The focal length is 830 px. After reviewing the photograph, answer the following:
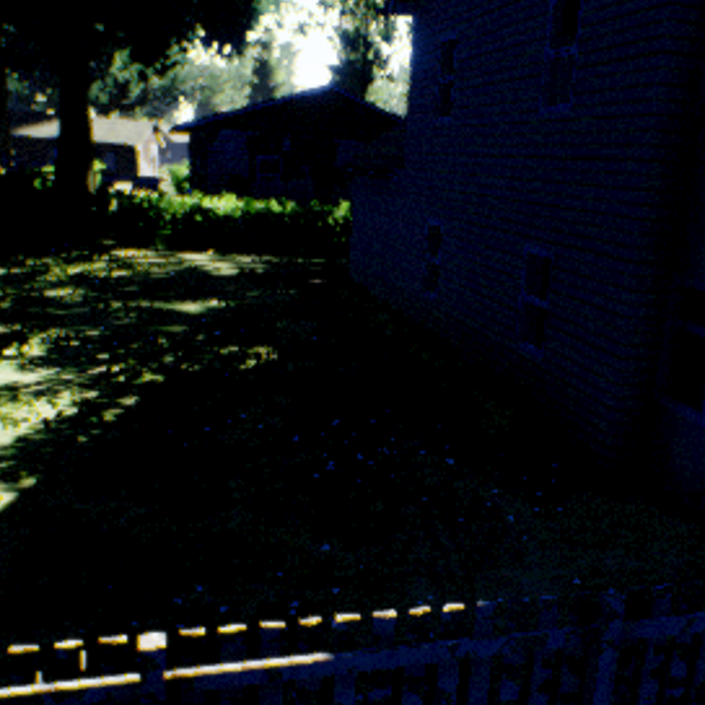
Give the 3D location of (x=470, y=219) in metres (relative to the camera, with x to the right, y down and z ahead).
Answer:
(2.18, -2.38, 14.89)

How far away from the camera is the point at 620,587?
734cm

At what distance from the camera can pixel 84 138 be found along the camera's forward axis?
44450 millimetres

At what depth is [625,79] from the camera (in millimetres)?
9836

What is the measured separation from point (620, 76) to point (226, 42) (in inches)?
1420

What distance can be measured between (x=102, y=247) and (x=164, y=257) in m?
3.02

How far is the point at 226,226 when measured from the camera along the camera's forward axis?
31778 millimetres

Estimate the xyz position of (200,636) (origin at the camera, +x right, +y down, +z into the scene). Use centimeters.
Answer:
(-73, 141, 412)

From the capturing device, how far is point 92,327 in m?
17.2

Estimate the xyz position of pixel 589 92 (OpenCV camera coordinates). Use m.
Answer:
(3.12, -3.38, 10.70)

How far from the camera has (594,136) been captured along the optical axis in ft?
34.6

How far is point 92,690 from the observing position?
402 cm

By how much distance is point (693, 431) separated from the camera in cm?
926

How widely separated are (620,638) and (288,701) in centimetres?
233

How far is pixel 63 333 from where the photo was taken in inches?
652
